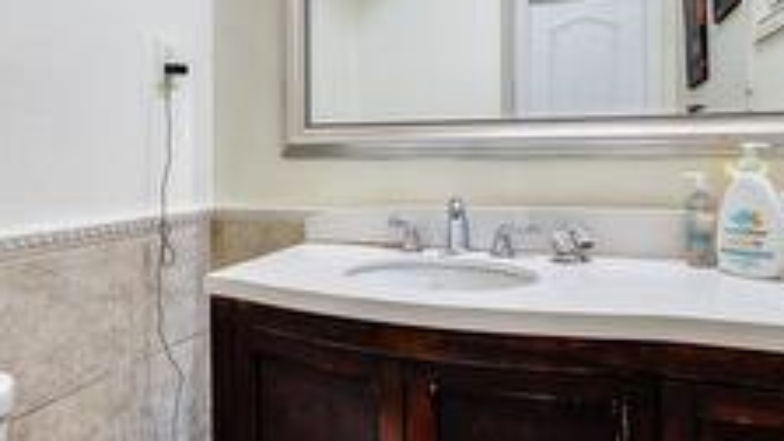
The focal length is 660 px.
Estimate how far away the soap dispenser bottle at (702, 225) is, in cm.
122.5
